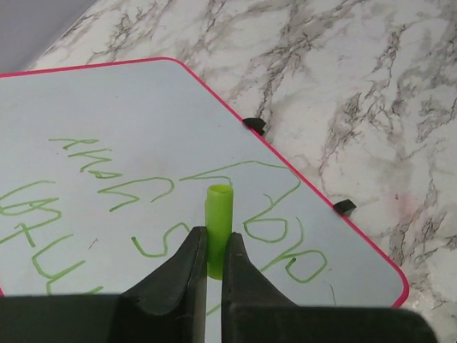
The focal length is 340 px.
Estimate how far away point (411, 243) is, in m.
0.359
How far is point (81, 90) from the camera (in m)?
0.371
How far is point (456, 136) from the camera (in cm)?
40.2
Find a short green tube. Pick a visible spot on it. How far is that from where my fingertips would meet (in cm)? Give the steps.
Where the fingertips would meet: pixel (214, 242), depth: about 14.9 cm
Short green tube: pixel (220, 196), depth: about 13.5 cm
Ahead = object depth - fingertip depth = 13.5 - 14.9 = -1.4 cm
Right of the fingertips: about 0.3 cm
Down from the fingertips: about -2.0 cm
Total distance = sqrt(ahead^2 + right^2 + down^2) = sqrt((-1.4)^2 + 0.3^2 + (-2.0)^2) = 2.5 cm
